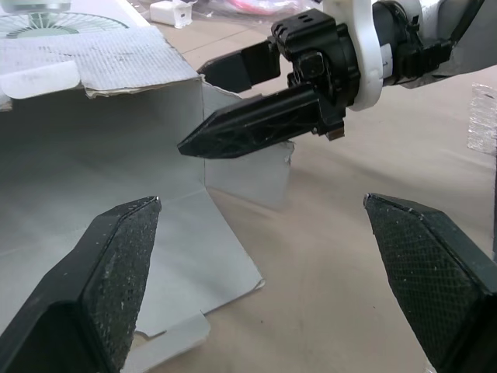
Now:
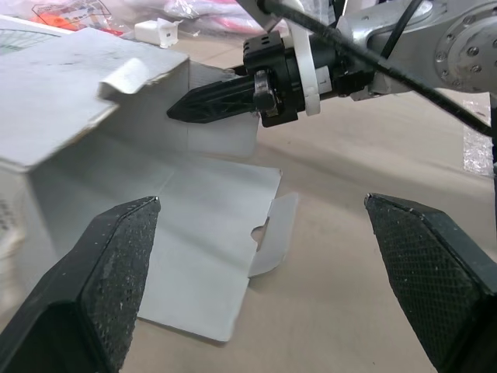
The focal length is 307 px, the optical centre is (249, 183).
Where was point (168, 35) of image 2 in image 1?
[182, 15]
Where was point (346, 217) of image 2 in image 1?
[352, 186]
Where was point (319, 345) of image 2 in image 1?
[324, 290]
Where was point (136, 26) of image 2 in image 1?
[151, 6]
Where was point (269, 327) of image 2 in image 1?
[280, 274]
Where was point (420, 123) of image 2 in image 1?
[428, 103]
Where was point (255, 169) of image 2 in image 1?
hidden
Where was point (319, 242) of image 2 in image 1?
[326, 207]
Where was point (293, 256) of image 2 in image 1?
[302, 217]
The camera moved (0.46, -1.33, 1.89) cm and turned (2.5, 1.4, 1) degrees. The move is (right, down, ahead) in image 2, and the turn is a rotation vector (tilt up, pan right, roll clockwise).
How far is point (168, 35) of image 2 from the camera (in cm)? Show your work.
Same point in image 1: (182, 15)
Lens distortion: small
Without the rotation = (182, 15) rotated by (-2.5, -1.4, -1) degrees = (173, 32)
Parallax in x = 173 - 168 = 5 px, too small to triangulate
Depth ≈ 49.8 cm
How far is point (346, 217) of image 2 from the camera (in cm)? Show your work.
Same point in image 1: (352, 186)
Lens distortion: small
Without the rotation = (352, 186) rotated by (-2.5, -1.4, -1) degrees = (344, 198)
Parallax in y = 198 - 217 = -19 px
Pixels from centre = 198 - 183 = 15 px
Depth = (focal length · move down - pixels from centre · move ahead) / parallax = (307 · (-1.33) - 15 · 1.89) / (-19) = (-408.31 - 28.35) / (-19) = -436.66 / (-19) = 23.0 cm
